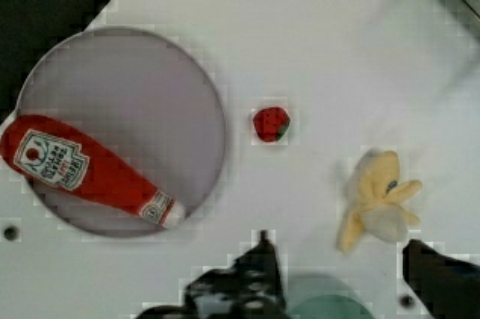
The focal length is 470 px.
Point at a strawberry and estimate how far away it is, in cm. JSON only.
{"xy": [271, 123], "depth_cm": 57.4}
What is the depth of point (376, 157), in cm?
57.2
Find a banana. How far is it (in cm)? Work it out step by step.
Location: (377, 200)
Endpoints: (376, 236), (393, 152)
Apparent size = √((393 - 376)² + (236 - 152)²) = 86 px
Real size ≈ 10.5 cm
Distance from the camera = focal length × real size / apparent size = 470 × 10.5 / 86 = 57.4 cm
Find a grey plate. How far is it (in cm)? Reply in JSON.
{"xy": [152, 83], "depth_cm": 57.9}
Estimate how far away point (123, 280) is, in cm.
57.1
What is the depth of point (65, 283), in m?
0.57
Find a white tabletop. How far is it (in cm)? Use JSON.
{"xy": [347, 74], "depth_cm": 58.1}
